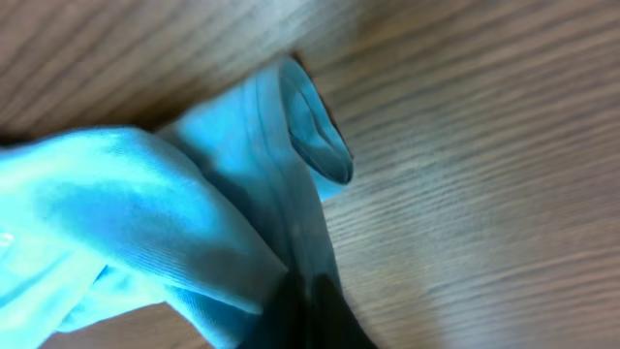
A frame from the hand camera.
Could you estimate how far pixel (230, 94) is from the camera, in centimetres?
Estimated at 15 cm.
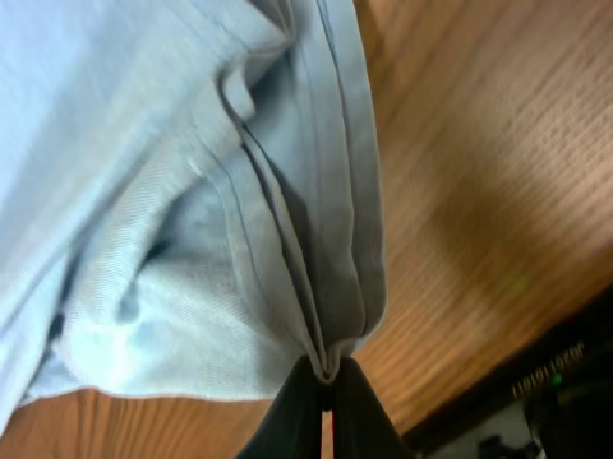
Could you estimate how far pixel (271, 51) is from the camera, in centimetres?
Estimated at 16 cm.
